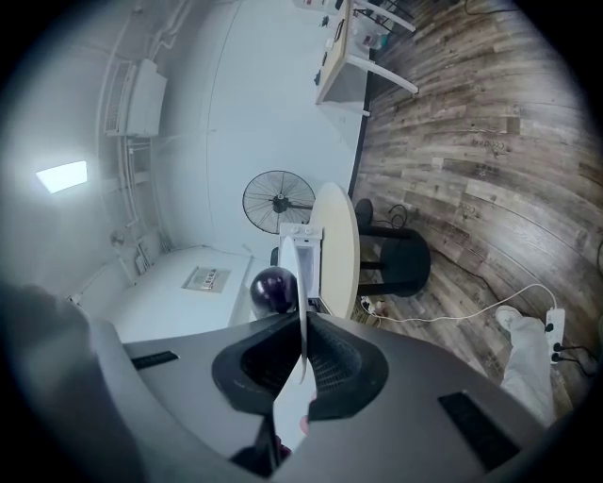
the spot at pixel <336, 312> distance to camera: 0.54 m
the spot at pixel <268, 113> distance to camera: 1.43 m
the spot at pixel <412, 325> distance to camera: 0.84 m
the spot at pixel <228, 153> distance to camera: 1.59 m
the spot at pixel <268, 114> distance to camera: 1.43 m
the spot at pixel <301, 219> distance to camera: 1.65 m
the spot at pixel <412, 325> → the spot at pixel <268, 113> length: 2.69 m
distance between the spot at pixel <311, 172> and the spot at pixel <301, 219>: 0.72 m
